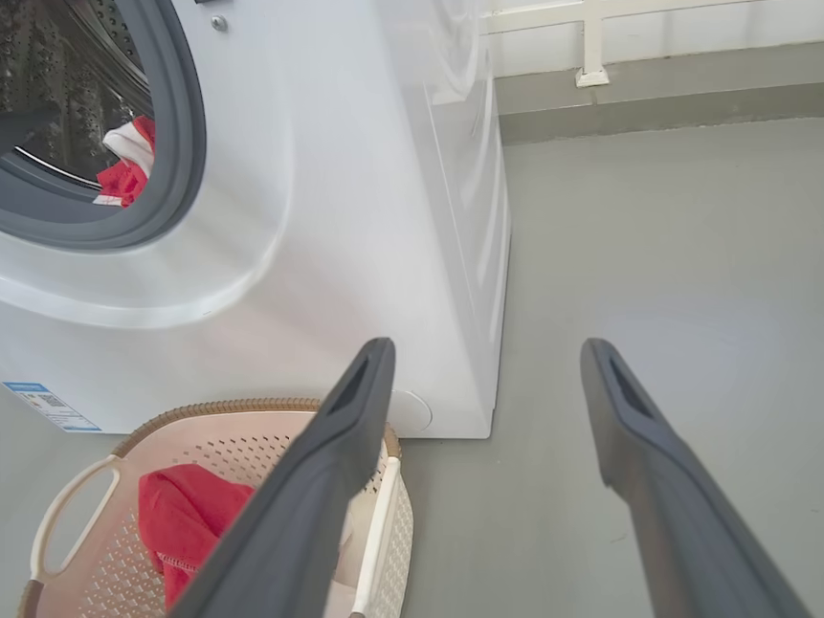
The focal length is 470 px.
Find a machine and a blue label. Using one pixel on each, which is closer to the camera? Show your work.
Machine: at (357, 170), depth ≈ 27.1 cm
Blue label: at (48, 407), depth ≈ 52.7 cm
Comparison: 27.1 < 52.7
Closer to the camera: machine
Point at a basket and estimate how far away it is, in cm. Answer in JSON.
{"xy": [242, 408], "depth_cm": 41.1}
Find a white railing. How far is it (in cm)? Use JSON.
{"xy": [593, 9], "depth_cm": 83.2}
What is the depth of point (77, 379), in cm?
47.1
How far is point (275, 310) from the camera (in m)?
0.362
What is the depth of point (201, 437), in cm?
42.6
